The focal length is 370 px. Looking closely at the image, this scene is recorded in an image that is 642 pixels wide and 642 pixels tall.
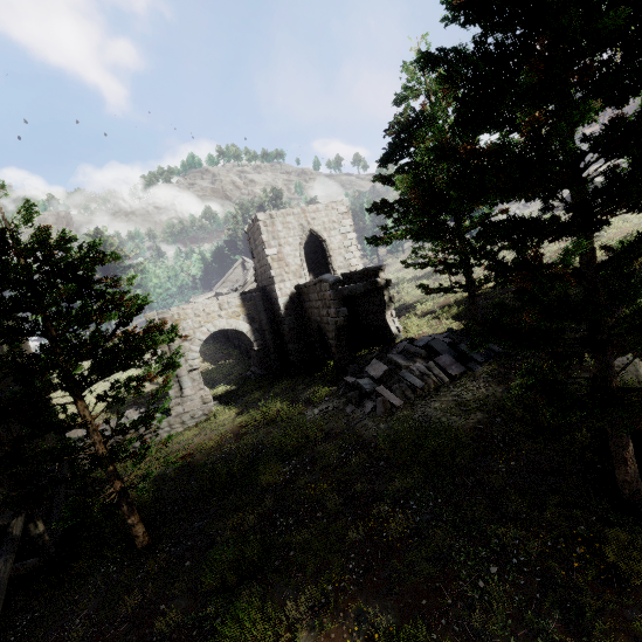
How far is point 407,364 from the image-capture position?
557 inches

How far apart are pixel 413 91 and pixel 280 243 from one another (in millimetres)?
11307

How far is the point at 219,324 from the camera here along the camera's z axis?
77.4 feet

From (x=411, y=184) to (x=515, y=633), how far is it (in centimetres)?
705

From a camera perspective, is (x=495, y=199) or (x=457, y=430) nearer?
(x=495, y=199)

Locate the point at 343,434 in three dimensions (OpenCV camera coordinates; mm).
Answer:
(759, 3771, 12434)

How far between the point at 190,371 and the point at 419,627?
65.5 ft

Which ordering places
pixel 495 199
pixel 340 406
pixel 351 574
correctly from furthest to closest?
1. pixel 340 406
2. pixel 351 574
3. pixel 495 199

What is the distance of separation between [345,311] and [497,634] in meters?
13.3

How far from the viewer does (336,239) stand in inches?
930

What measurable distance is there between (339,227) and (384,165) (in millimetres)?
9290

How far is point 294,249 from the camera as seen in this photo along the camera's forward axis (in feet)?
74.6

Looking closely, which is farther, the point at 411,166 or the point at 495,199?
the point at 411,166

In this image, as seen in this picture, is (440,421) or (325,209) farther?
(325,209)

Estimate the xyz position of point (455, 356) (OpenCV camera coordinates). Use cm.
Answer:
(514, 133, 1398)

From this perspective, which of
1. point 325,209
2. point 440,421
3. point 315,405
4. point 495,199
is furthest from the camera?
point 325,209

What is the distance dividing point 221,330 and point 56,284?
3214cm

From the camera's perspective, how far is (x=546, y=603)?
5.17 metres

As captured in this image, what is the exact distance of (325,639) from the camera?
5.80 metres

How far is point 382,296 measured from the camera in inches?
771

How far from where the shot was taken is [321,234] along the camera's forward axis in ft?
76.2

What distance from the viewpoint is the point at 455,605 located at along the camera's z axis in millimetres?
5618

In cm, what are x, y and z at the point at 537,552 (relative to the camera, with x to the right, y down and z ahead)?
(351, 375, 587)
